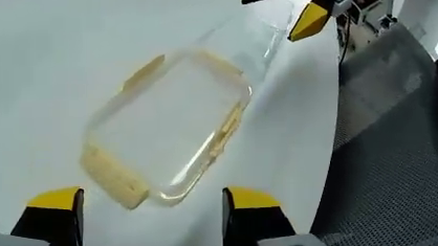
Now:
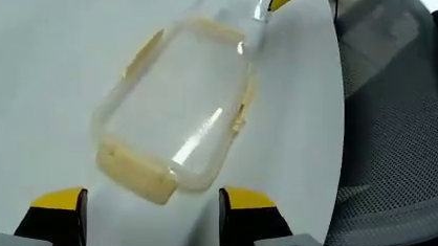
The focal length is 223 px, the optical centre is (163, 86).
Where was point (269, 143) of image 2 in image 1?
[246, 174]
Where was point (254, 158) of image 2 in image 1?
[227, 185]
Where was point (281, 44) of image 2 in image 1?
[278, 84]
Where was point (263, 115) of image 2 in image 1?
[245, 147]
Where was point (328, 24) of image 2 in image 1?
[331, 71]
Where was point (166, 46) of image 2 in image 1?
[167, 71]
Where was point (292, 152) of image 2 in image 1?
[268, 186]
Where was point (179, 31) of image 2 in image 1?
[182, 60]
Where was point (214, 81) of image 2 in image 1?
[204, 109]
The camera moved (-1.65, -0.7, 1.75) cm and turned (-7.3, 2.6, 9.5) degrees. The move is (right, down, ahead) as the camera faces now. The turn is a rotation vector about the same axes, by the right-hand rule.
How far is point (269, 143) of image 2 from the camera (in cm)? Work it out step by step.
Match in image 1: (246, 174)
Lens distortion: too large to triangulate
Estimated depth ≈ 17.6 cm
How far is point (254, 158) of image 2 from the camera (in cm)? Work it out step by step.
Match in image 1: (227, 185)
Lens distortion: too large to triangulate
Estimated depth ≈ 16.7 cm
